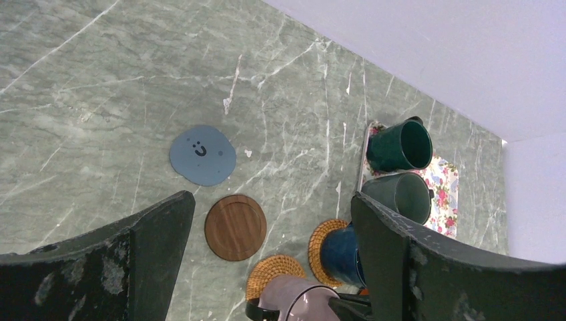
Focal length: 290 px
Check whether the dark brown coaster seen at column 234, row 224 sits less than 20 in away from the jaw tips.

Yes

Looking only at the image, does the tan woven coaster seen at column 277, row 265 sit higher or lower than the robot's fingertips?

Lower

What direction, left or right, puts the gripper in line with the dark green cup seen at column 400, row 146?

Right

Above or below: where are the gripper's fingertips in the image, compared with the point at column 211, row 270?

Above

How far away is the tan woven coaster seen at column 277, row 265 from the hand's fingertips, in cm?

~30.1 cm

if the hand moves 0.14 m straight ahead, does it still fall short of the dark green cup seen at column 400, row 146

Yes

